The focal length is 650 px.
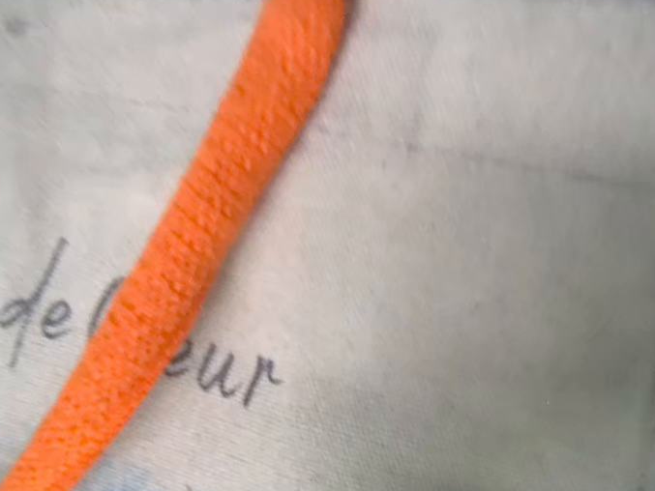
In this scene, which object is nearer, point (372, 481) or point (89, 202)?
point (372, 481)

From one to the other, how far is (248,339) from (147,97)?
0.06 metres

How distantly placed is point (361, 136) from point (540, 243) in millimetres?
39

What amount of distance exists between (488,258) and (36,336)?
0.11 m

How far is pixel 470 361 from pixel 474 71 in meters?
0.05

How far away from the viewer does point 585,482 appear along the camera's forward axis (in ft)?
0.38

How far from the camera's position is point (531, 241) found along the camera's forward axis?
0.12 m

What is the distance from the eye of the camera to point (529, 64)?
0.12 meters

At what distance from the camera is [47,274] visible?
0.520 ft

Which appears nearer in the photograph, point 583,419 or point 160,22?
point 583,419

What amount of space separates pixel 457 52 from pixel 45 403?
0.390 feet

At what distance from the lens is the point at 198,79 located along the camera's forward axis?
14.6cm

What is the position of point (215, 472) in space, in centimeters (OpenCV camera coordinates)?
(-2.4, 4.6, 13.7)

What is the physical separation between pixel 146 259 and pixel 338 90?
4.9 centimetres

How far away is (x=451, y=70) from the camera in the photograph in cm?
12.7

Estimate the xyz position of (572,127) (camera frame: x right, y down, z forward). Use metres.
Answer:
(0.045, -0.020, 0.122)

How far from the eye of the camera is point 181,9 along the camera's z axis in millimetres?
148

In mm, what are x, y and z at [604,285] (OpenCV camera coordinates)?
(52, 7, 119)

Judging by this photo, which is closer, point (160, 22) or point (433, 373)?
point (433, 373)

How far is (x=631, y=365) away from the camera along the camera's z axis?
117 millimetres

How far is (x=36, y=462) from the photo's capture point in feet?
0.46
